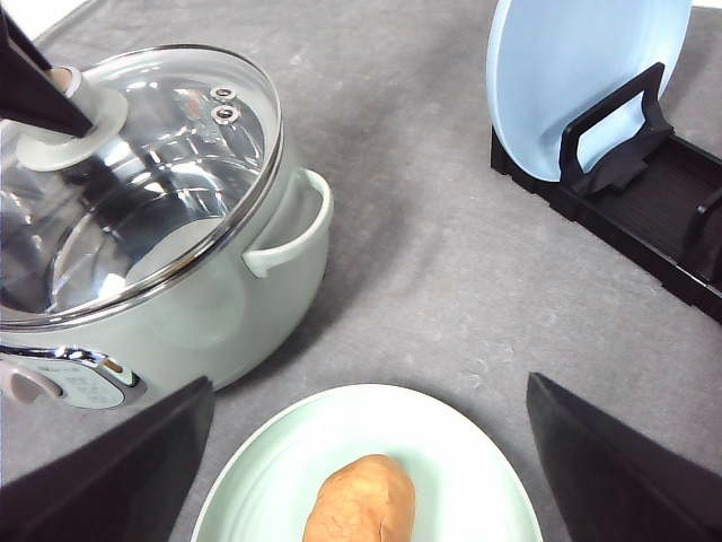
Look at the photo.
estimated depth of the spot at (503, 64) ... 13.4 in
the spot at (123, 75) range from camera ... 15.2 in
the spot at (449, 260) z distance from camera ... 16.3 in
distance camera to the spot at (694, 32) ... 20.8 in
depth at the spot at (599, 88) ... 16.3 in
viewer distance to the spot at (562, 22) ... 14.6 in
